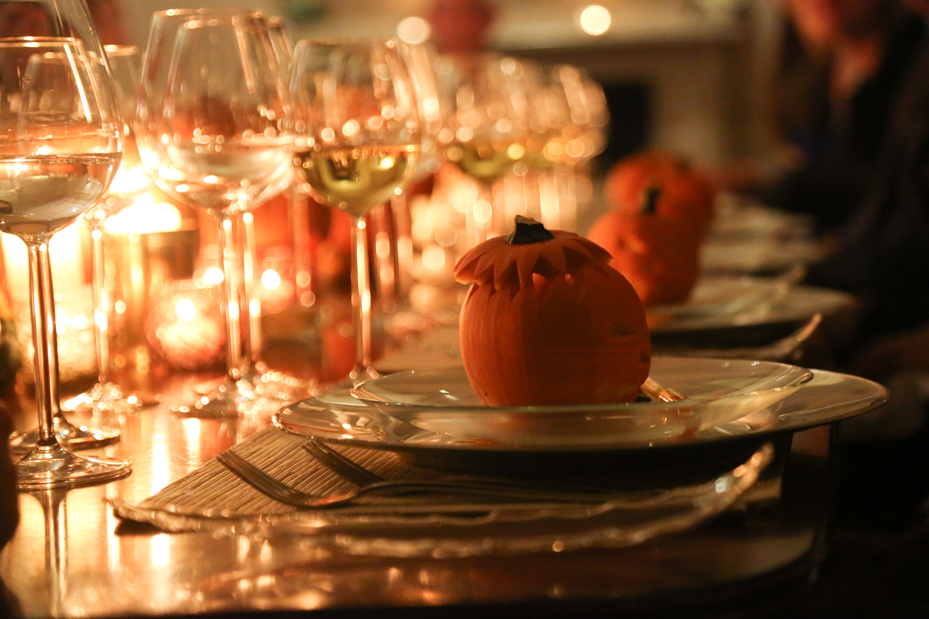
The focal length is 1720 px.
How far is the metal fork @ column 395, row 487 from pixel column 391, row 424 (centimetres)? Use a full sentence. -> The real-world distance between the metal fork @ column 395, row 487 and pixel column 391, row 424 is approximately 3.6 cm.
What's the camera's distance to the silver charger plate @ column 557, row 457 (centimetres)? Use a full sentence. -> The distance between the lens and the silver charger plate @ column 557, row 457 is 83.4 cm.
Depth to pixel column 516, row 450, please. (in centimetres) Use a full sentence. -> Pixel column 516, row 450 has a depth from the camera of 82.7 cm.
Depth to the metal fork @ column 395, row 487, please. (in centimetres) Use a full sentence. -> The camera sees the metal fork @ column 395, row 487 at a depth of 84.6 cm.
